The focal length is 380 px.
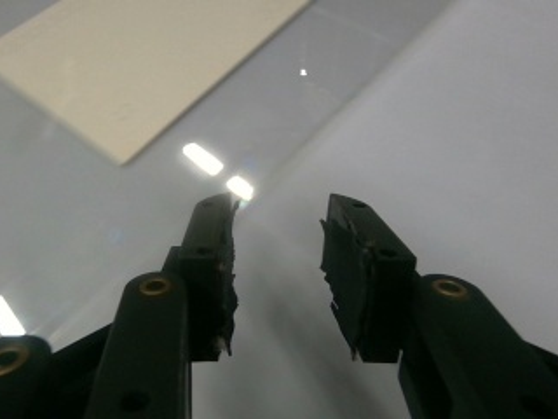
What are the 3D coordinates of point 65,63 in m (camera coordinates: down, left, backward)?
(-0.084, 0.122, -0.205)

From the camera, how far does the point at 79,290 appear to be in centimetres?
13.8

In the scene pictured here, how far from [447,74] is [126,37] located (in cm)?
17.8

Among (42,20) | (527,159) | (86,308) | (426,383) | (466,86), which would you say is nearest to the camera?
(426,383)

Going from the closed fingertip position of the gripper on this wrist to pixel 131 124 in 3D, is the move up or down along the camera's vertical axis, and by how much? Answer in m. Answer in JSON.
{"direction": "up", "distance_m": 0.048}

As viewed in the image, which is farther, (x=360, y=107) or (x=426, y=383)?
(x=360, y=107)

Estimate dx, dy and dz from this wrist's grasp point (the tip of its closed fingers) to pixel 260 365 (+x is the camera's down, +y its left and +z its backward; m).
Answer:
(0.046, 0.004, -0.014)

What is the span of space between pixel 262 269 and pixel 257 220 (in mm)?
21

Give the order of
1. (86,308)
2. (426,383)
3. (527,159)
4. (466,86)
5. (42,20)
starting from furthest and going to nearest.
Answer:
(42,20)
(466,86)
(527,159)
(86,308)
(426,383)

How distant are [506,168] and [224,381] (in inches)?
5.56

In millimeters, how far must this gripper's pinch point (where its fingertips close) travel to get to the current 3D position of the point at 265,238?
38

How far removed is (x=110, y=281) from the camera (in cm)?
14.0

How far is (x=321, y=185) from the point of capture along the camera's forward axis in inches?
6.40

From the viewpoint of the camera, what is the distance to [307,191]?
6.35 inches

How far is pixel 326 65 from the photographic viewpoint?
0.201 meters

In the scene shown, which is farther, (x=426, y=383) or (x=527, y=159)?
(x=527, y=159)

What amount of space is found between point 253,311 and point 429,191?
0.284 ft

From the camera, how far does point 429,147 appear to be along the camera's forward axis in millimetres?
173

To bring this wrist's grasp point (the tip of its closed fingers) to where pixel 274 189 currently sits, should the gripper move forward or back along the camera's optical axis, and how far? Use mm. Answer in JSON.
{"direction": "forward", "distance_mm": 49}

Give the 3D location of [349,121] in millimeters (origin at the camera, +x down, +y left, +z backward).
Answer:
(-41, -32, -181)

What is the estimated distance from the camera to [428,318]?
65 millimetres

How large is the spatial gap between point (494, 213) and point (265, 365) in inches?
4.15

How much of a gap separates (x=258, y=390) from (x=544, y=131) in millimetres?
163

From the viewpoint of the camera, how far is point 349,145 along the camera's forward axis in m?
0.173

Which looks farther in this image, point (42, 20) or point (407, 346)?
point (42, 20)

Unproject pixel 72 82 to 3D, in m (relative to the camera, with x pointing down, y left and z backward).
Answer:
(-0.069, 0.113, -0.197)

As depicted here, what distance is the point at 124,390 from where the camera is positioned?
0.154 ft
